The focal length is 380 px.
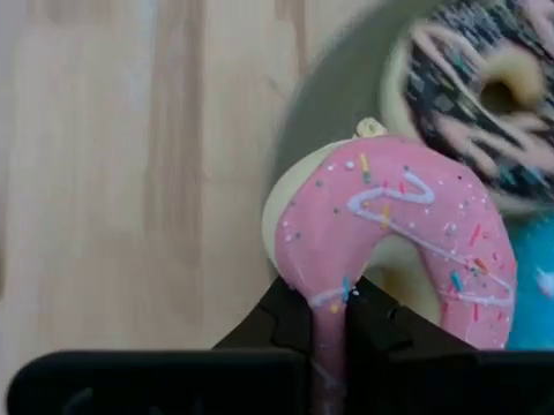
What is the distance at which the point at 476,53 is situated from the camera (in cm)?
12.7

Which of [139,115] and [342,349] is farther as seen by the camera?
[139,115]

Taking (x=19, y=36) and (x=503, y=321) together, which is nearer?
(x=503, y=321)

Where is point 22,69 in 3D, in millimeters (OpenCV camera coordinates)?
(-124, -67, 183)

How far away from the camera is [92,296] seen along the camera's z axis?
6.54 inches

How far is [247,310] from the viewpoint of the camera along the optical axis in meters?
0.158

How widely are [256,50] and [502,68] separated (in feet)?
0.326

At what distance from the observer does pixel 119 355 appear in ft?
0.117

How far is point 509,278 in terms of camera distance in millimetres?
96

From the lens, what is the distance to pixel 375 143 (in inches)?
3.73

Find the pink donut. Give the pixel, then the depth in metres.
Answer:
[394,219], 0.090 metres

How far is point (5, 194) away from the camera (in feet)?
0.581

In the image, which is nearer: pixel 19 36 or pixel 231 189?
pixel 231 189

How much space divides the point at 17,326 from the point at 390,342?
6.98 inches

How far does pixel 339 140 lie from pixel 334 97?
20mm

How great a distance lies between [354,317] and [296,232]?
2.5 cm

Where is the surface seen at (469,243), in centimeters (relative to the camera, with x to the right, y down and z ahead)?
(4.8, 0.9, 9.3)

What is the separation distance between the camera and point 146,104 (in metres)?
0.173
